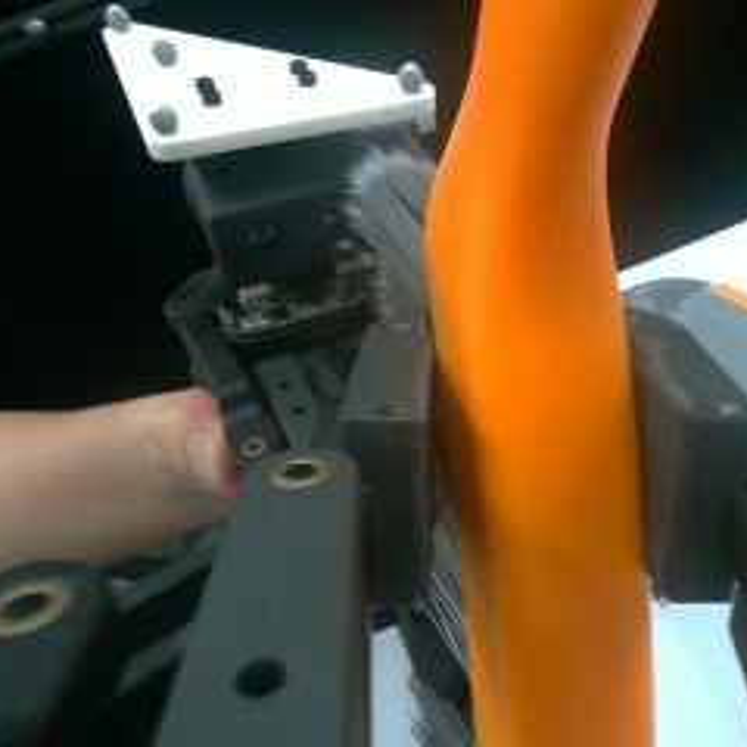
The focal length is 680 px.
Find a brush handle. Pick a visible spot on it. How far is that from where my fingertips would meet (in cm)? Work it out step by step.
Where the fingertips would meet: pixel (525, 425), depth ≈ 11.2 cm
Brush handle: pixel (521, 256), depth ≈ 7.8 cm
Forward = object depth − fingertip depth = 7.8 − 11.2 = -3.4 cm
Right of the fingertips ≈ -0.3 cm
Down from the fingertips ≈ -2.2 cm
Distance = √(forward² + right² + down²) = √((-3.4)² + (-0.3)² + (-2.2)²) = 4.1 cm
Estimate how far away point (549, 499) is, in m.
0.08
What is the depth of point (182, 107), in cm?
14.7
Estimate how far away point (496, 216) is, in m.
0.08
